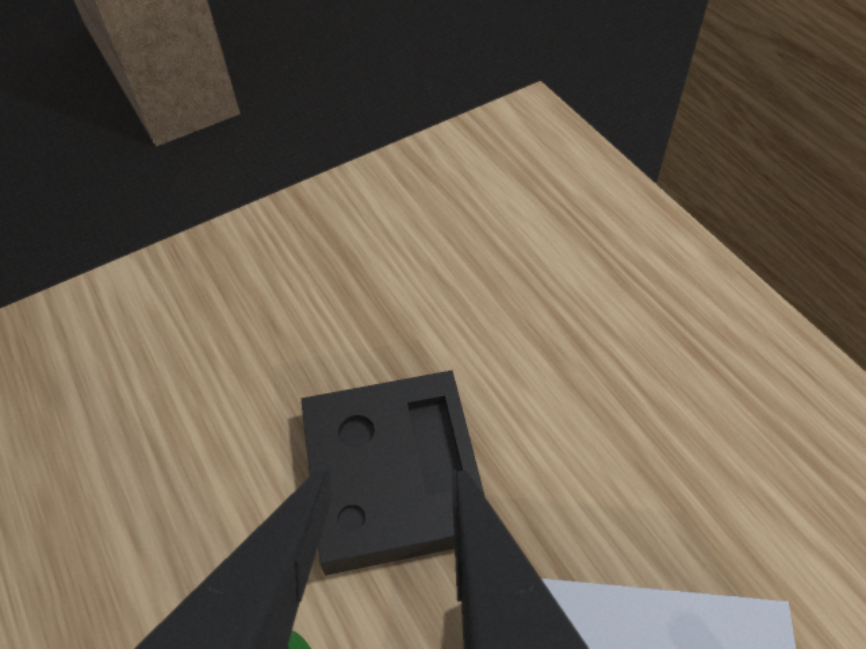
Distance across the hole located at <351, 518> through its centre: 17 millimeters
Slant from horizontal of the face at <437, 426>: 0 degrees
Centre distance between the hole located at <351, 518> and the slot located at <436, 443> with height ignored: 72 millimeters
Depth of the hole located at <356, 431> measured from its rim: 7 millimeters
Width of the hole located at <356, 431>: 24 millimeters
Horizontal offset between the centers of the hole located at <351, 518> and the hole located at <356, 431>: 60 millimeters
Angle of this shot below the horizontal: 54 degrees
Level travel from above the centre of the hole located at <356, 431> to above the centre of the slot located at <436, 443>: 54 millimeters
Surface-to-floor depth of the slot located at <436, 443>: 10 millimeters
